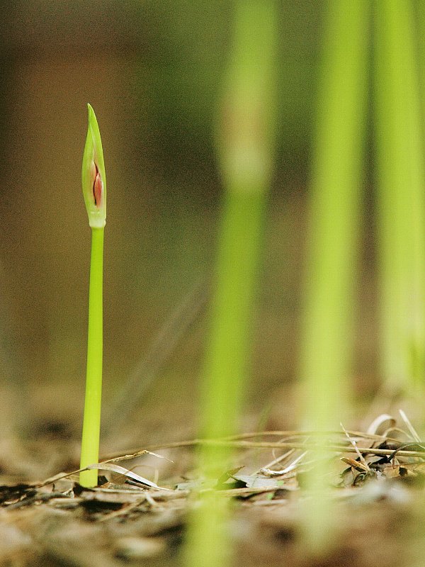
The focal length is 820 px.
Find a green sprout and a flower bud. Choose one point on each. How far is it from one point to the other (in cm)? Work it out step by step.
Green sprout: at (96, 302), depth ≈ 32.5 cm
Flower bud: at (94, 175), depth ≈ 31.8 cm
Difference in the image plane ≈ 4.9 cm
Depth difference = 32.5 − 31.8 = 0.7 cm
Total distance = √(difference in the image plane² + depth difference²) = √(4.9² + 0.7²) = 4.9 cm
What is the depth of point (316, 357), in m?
0.265
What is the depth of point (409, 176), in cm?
39.7
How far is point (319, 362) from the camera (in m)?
0.264
